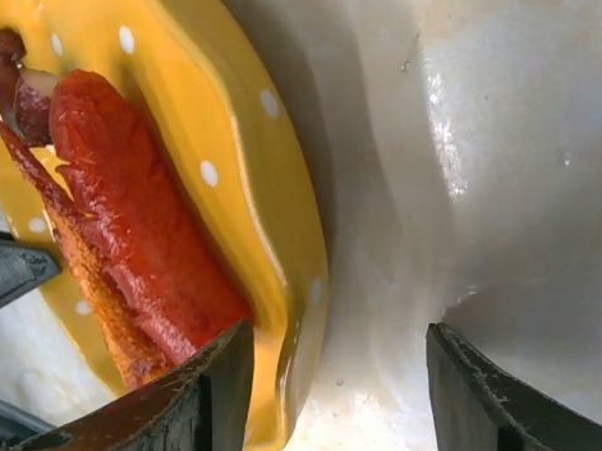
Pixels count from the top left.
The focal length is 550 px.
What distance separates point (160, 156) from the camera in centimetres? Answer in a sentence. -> The z-distance from the camera to point (160, 156) is 17.2 centimetres.
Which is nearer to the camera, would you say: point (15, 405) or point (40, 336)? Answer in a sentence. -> Of point (15, 405) and point (40, 336), nearest the camera position is point (40, 336).
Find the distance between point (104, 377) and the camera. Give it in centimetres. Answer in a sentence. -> The scene depth at point (104, 377) is 26.3 centimetres.
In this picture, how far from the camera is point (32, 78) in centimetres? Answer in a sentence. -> Point (32, 78) has a depth from the camera of 20.0 centimetres.
